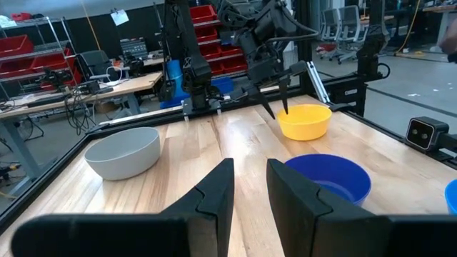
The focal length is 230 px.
> How distant is the yellow bowl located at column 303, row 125 from the gripper fingertips?
About 39.9 centimeters from the yellow bowl.
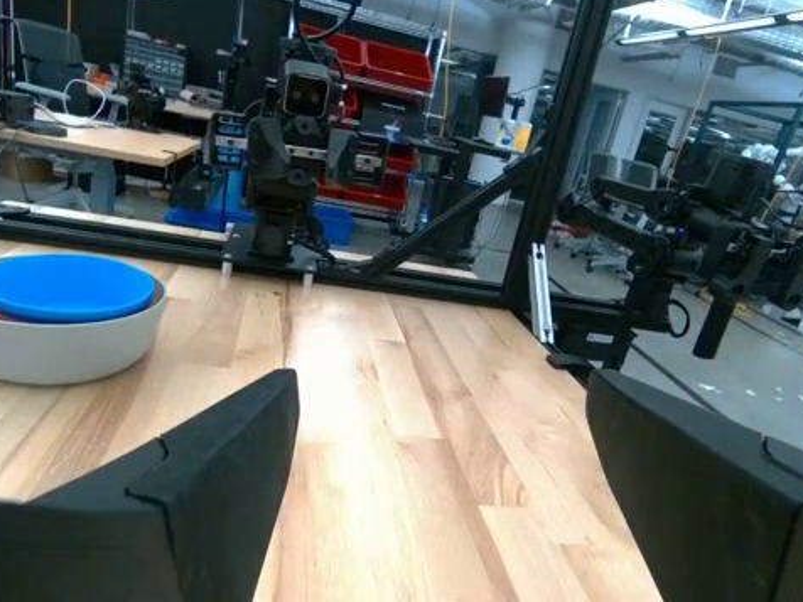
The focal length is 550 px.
> How distant is the bowl located at column 31, row 354 from the gripper fingertips?
About 38.7 centimeters from the bowl located at column 31, row 354.
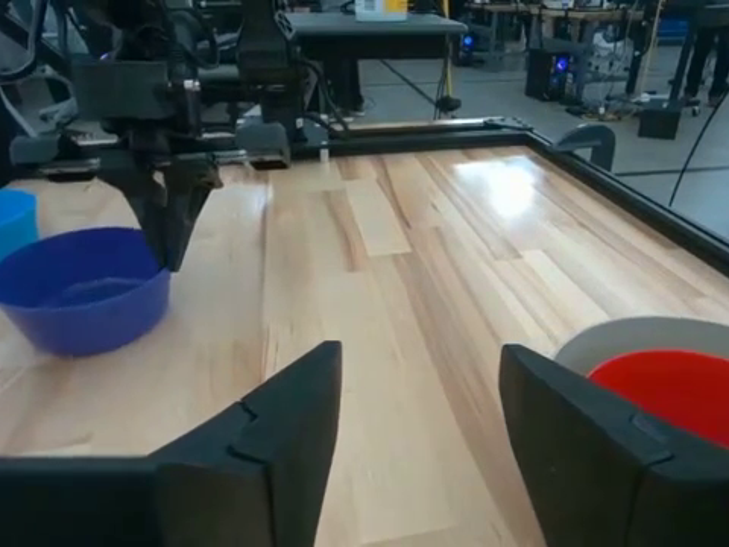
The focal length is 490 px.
> How distant is the bowl located at column 79, row 287 from the gripper fingertips?
About 39.4 centimeters from the bowl located at column 79, row 287.
